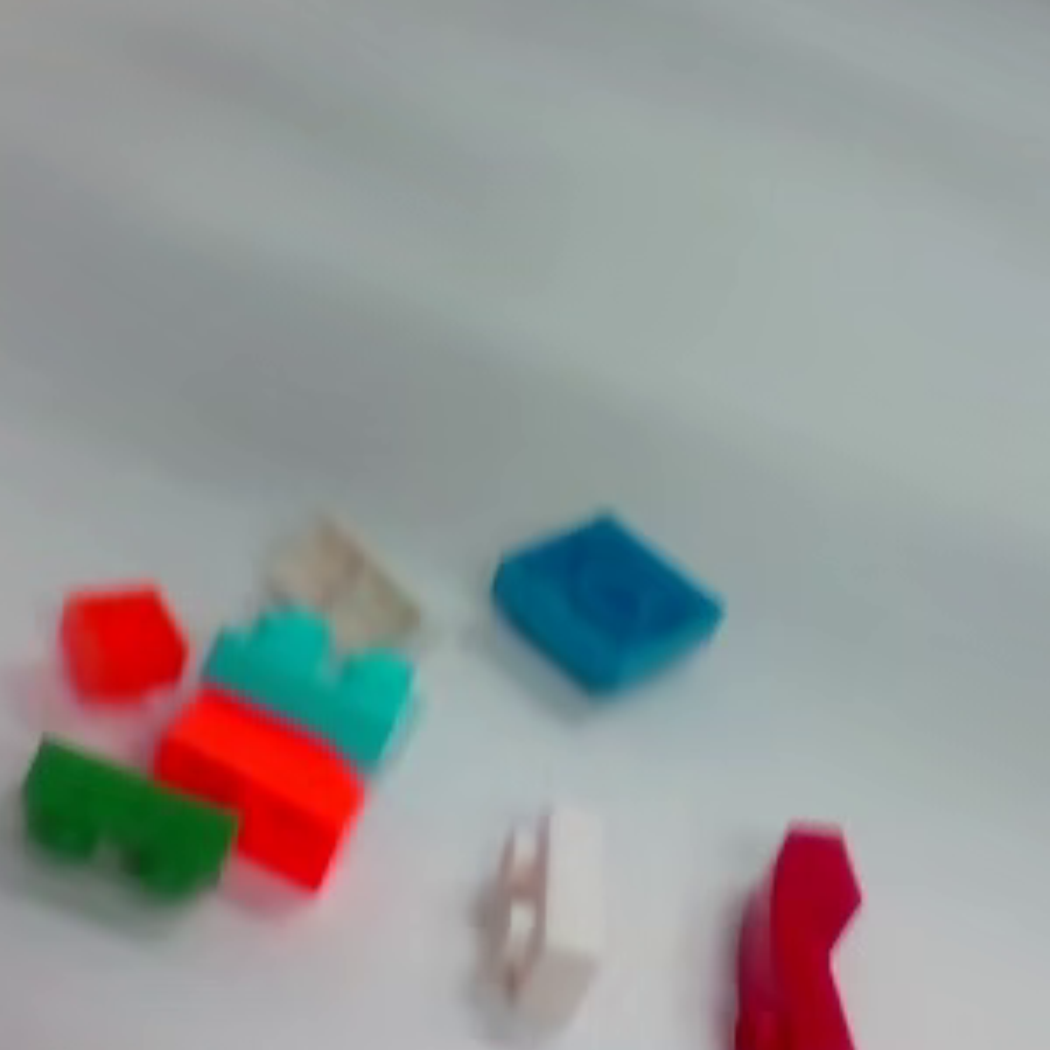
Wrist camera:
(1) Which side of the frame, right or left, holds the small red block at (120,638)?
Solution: Left
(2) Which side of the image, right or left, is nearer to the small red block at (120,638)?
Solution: Left
